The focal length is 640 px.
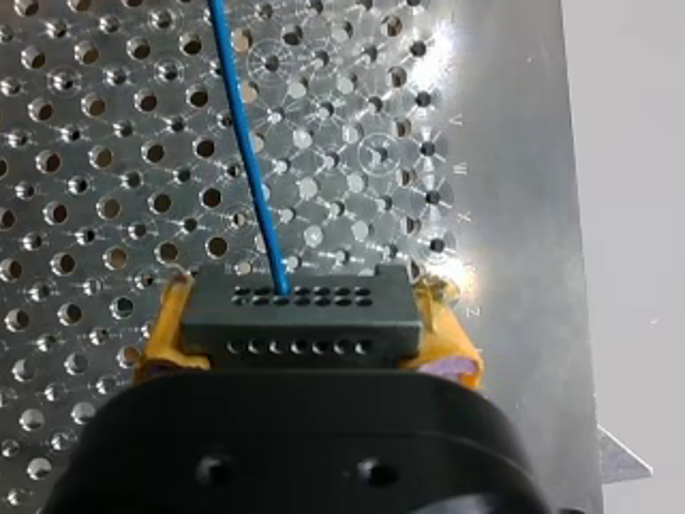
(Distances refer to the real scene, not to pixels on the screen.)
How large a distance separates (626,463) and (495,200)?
0.14m

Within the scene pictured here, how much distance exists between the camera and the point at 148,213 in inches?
9.78

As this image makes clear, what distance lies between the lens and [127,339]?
250 mm

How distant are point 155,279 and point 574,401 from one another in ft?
0.60

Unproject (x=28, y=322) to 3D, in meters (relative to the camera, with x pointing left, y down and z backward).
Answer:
(0.123, 0.026, -0.244)

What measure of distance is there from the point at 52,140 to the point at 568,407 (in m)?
0.24

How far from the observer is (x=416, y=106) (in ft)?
0.86

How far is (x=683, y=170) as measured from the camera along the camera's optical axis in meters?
0.29

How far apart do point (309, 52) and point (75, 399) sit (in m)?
0.17

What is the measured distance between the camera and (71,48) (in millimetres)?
241

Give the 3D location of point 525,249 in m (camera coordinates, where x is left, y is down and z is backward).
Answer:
(-0.076, -0.003, -0.273)

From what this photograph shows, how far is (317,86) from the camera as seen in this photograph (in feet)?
0.84

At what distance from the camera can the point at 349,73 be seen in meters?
0.26

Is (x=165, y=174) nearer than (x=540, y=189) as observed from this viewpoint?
Yes

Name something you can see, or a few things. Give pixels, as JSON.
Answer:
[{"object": "black connector", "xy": [296, 318]}, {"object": "blue cable", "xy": [249, 161]}]

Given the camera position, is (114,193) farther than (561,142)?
No

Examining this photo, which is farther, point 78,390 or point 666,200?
point 666,200

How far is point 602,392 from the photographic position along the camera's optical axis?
0.969 feet
